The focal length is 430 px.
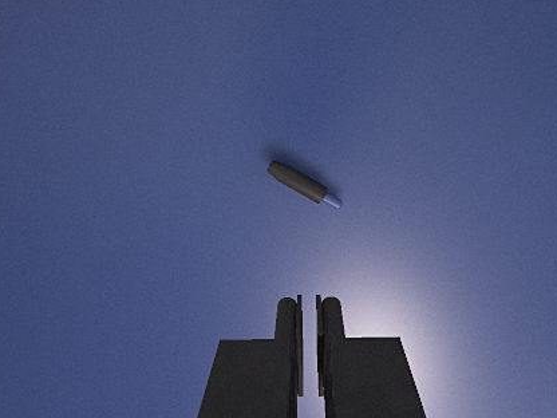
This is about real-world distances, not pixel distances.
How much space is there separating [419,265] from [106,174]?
173mm

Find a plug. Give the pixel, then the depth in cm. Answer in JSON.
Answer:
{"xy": [303, 184], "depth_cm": 21.2}

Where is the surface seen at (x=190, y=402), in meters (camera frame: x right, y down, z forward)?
(-0.055, 0.122, 0.276)

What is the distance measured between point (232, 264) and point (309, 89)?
10.3 cm

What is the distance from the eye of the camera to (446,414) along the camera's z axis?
0.27m

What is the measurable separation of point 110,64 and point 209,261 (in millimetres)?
109

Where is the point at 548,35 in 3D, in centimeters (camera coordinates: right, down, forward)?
(12.5, -8.0, 19.1)

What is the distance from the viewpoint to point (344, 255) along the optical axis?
235 mm

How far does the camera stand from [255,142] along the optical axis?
21.5cm

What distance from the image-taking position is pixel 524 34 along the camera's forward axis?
191 millimetres

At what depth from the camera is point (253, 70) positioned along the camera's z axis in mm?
203

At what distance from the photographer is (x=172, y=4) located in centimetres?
19.4

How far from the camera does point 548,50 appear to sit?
0.633 feet

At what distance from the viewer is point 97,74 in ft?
0.68
